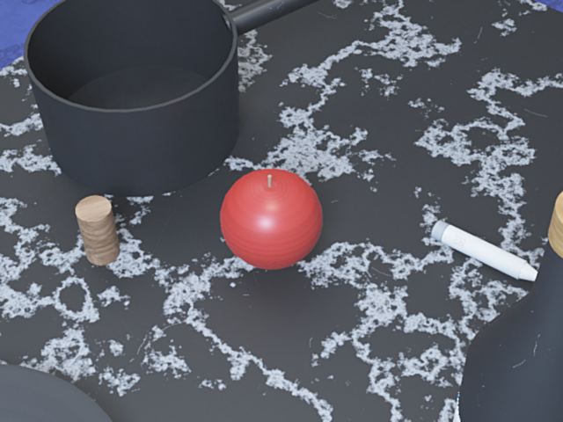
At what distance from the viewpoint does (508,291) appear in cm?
76.3

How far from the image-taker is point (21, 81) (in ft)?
3.08

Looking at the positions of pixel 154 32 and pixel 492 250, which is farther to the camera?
pixel 154 32

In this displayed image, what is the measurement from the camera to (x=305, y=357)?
0.73 m

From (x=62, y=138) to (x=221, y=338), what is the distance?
21.0cm

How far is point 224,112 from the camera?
825mm

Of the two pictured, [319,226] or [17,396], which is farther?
[319,226]

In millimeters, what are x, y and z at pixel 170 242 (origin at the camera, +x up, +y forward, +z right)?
(-24, 803, -87)

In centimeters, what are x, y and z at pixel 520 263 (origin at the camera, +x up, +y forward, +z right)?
(-3.9, 76.2, 17.7)

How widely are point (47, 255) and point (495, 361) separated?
42.7cm

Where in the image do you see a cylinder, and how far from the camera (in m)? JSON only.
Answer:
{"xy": [98, 229], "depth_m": 0.759}

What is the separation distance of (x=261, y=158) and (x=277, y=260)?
142 millimetres

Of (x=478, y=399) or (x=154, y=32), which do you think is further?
(x=154, y=32)

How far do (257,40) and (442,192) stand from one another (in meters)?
0.25

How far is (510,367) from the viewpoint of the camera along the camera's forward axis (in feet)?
1.53

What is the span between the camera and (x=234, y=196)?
74.9 cm

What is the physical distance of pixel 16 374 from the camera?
2.280ft

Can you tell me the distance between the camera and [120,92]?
0.92m
